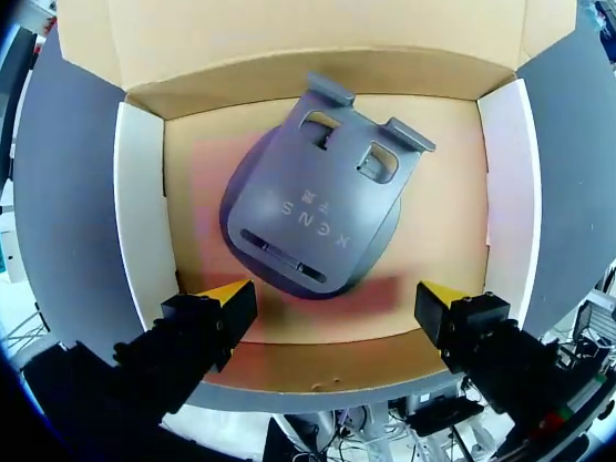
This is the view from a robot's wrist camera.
* **the dark grey metal phone stand at pixel (314, 207) est. width:** 0.079 m
* **the dark grey metal phone stand at pixel (314, 207) distance from lens:** 0.089 m
